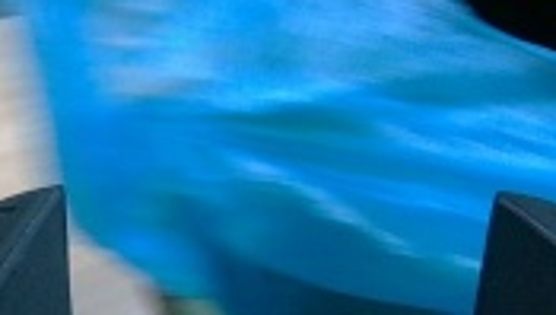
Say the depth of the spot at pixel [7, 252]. 77 millimeters
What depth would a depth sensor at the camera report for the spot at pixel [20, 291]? 77 millimeters
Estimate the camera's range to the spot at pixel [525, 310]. 94 millimeters
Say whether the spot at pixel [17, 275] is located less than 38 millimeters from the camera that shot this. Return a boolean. false
